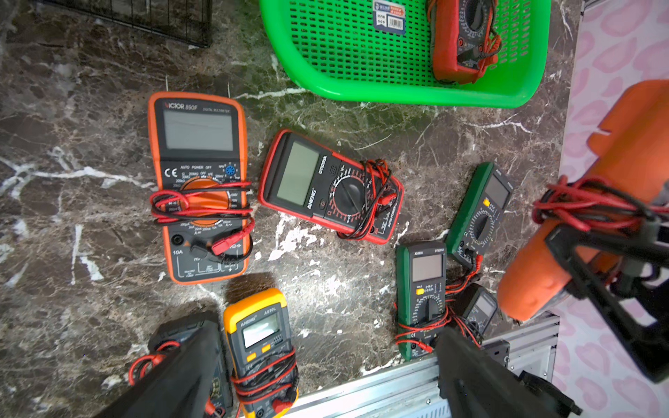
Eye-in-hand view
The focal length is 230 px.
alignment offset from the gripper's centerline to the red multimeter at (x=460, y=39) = right: 0.173m / up: 0.134m
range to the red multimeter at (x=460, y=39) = 0.303m
